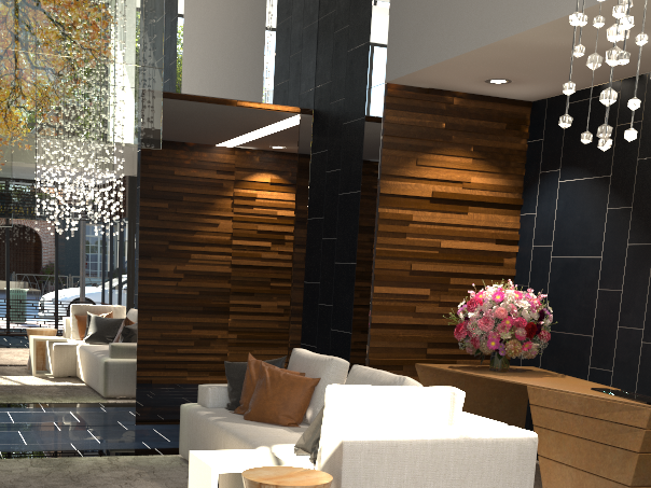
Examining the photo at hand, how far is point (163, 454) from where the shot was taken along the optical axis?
265 inches

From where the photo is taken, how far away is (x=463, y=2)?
645 centimetres

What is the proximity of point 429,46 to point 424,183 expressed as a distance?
3.63ft

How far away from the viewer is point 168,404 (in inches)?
366

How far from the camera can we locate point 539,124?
777 centimetres

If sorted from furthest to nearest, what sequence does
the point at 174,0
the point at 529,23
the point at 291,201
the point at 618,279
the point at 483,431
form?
the point at 291,201, the point at 174,0, the point at 618,279, the point at 529,23, the point at 483,431

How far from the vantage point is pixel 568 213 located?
24.0 feet

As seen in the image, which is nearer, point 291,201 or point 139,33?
point 139,33

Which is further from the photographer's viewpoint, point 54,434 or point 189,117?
point 189,117

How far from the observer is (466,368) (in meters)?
6.89

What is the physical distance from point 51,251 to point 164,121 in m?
2.43

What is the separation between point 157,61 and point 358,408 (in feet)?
12.4

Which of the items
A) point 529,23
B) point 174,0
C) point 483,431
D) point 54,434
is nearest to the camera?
point 483,431

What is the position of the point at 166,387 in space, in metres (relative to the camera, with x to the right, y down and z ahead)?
(-1.85, 1.64, 10.68)

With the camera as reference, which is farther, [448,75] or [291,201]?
[291,201]

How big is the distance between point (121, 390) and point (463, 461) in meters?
4.39

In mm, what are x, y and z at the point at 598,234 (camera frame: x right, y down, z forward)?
(1956, -45, 6968)

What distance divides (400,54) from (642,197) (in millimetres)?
1998

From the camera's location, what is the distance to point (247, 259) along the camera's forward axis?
11.5 meters

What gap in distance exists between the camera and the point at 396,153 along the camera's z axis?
292 inches

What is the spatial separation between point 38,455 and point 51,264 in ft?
6.01

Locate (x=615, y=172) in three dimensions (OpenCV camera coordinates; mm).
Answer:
(2021, -462, 6882)

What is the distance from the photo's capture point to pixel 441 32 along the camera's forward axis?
263 inches
